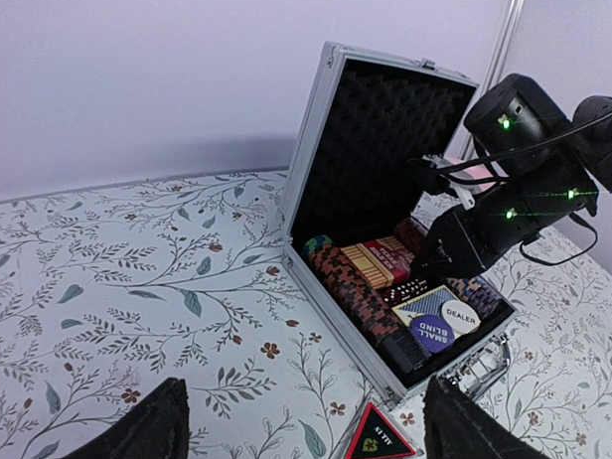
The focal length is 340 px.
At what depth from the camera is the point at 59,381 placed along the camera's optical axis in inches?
8.17

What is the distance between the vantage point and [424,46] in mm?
609

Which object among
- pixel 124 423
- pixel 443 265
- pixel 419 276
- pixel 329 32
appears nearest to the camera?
pixel 124 423

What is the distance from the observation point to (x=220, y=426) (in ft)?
0.721

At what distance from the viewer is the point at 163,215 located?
41.5cm

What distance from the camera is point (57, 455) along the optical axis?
0.160 meters

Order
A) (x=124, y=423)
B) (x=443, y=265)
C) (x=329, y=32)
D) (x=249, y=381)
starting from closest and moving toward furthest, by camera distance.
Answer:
(x=124, y=423) < (x=249, y=381) < (x=443, y=265) < (x=329, y=32)

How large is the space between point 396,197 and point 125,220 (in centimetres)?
35.7

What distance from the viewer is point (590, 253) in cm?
58.2

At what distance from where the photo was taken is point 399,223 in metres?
0.434

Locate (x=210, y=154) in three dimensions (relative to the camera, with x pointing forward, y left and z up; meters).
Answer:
(0.539, 0.159, 0.125)

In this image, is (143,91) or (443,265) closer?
(443,265)

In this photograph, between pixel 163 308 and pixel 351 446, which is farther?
pixel 163 308

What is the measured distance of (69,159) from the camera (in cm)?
41.8

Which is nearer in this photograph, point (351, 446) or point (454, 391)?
point (454, 391)

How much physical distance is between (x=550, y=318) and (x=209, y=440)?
452mm

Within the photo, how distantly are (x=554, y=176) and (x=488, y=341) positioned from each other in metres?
0.175

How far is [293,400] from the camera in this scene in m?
0.250

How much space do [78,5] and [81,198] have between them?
269mm

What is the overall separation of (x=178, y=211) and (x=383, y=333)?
303mm

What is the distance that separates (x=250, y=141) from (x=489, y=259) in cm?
42.7

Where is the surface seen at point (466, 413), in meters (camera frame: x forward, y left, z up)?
(0.069, -0.040, -0.045)

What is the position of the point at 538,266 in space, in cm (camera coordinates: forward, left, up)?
(48.4, -39.8, -6.4)
